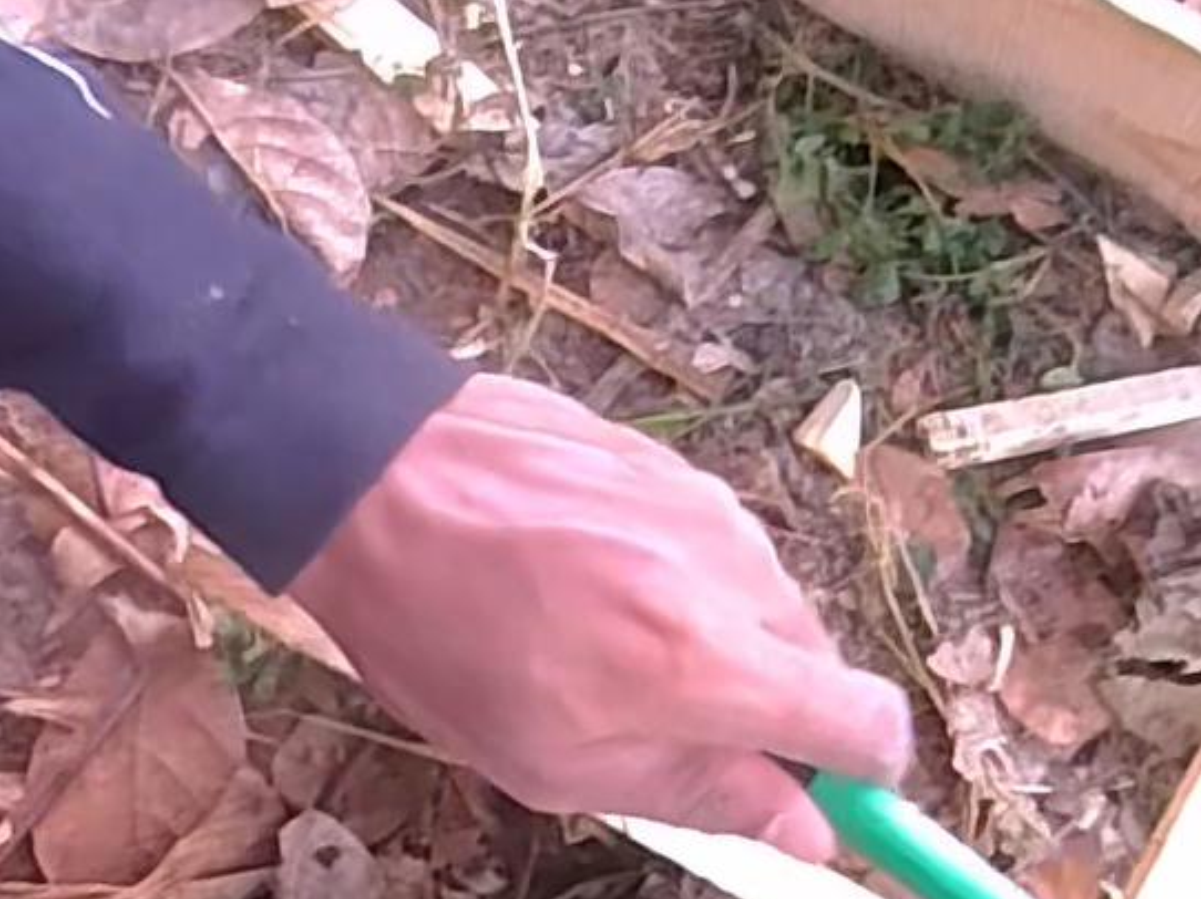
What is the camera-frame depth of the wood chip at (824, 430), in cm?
51.8
